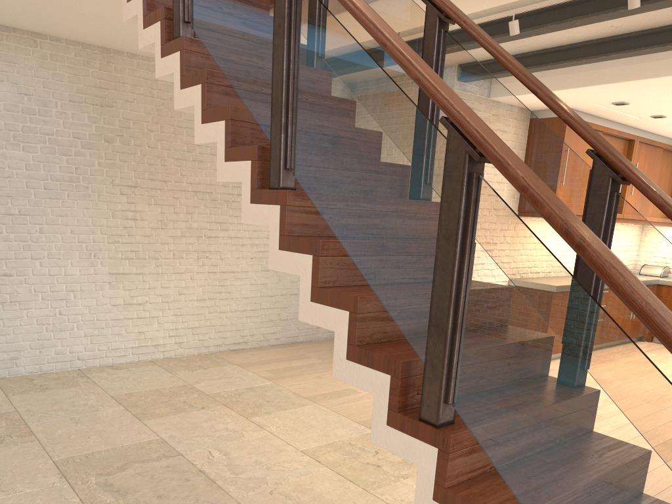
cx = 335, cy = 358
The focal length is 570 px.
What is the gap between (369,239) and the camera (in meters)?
2.13

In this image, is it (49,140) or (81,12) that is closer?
(81,12)

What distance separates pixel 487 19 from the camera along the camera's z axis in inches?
146

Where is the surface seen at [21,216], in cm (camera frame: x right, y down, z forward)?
(-268, -121, 488)

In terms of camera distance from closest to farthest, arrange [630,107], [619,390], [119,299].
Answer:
[619,390] < [119,299] < [630,107]

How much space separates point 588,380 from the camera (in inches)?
60.3

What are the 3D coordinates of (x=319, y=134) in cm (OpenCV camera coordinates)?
(-6, -89, 228)

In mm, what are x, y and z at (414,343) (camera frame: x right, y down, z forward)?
(276, -53, 2011)

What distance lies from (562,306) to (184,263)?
4.92m

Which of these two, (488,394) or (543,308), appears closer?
(543,308)

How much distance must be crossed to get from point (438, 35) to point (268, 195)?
1.24 metres

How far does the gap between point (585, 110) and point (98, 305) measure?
5492 mm

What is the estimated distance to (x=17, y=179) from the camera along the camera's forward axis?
4.80 meters

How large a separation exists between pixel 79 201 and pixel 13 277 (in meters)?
0.88

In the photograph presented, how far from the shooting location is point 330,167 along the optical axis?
2256 mm

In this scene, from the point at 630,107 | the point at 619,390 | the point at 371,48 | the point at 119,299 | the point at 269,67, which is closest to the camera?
the point at 619,390

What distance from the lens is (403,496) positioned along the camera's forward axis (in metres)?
3.37

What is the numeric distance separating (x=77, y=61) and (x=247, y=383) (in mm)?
3122

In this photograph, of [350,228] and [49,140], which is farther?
[49,140]

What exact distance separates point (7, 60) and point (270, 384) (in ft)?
11.1

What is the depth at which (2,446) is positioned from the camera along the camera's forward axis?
3.71m

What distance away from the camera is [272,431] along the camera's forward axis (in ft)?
13.9

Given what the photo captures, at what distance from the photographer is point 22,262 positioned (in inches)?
195
